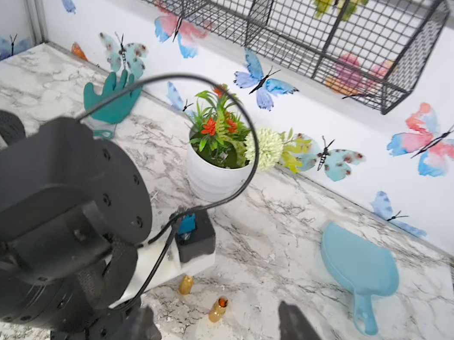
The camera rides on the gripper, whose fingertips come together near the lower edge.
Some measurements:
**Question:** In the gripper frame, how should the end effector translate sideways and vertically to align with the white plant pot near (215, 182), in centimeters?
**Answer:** 1.1 to the right, 16.7 down

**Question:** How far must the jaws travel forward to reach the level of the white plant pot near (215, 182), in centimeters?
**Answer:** 36.9

